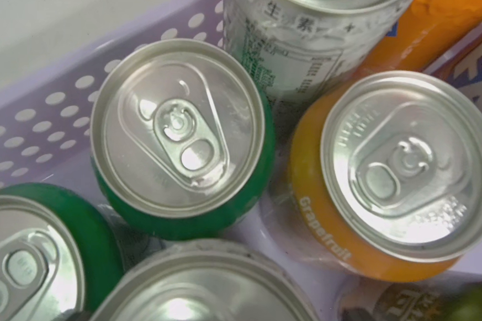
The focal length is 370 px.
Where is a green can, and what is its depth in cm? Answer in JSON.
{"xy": [182, 123], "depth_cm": 11.7}
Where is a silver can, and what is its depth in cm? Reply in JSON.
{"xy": [208, 304], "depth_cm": 7.9}
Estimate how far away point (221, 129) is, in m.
0.12
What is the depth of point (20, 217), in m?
0.11
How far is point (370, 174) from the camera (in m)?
0.11
